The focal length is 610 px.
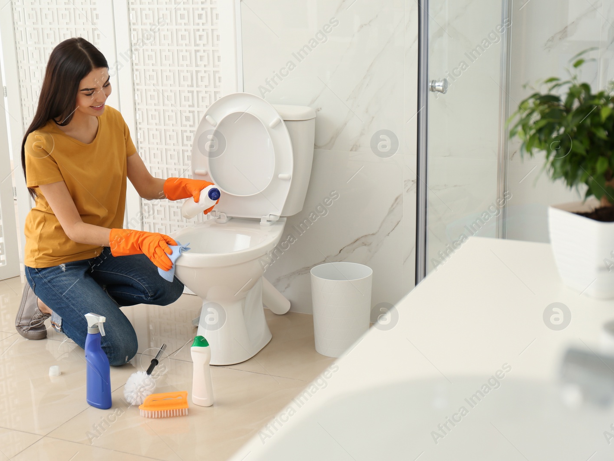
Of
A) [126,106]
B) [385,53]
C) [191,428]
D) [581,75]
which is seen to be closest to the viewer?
[581,75]

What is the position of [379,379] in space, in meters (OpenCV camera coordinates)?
(0.07, 0.14, 0.58)

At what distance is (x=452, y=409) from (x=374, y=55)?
1.66 metres

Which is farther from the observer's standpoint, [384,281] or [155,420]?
[384,281]

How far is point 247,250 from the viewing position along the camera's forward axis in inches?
73.4

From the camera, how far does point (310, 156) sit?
2.14 meters

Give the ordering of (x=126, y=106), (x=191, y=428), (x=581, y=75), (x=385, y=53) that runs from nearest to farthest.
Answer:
(x=581, y=75) < (x=191, y=428) < (x=385, y=53) < (x=126, y=106)

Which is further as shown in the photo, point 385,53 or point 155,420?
point 385,53

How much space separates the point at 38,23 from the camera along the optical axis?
252cm

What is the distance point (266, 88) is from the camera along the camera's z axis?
2.23m

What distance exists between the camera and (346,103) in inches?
84.1

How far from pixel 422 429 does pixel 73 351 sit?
1792 millimetres

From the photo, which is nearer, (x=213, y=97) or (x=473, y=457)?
(x=473, y=457)

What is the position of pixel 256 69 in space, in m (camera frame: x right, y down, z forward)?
(-0.18, -0.59, 2.23)

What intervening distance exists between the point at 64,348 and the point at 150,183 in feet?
2.14

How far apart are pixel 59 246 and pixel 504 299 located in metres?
1.65

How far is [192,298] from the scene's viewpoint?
255 cm

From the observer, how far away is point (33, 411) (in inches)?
68.1

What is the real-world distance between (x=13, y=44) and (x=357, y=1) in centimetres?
152

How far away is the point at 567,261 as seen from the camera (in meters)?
0.60

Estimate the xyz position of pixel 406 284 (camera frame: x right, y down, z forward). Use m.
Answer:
(0.36, 0.20, 2.23)

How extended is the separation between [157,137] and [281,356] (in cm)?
103

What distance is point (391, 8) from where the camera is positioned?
1.99 m
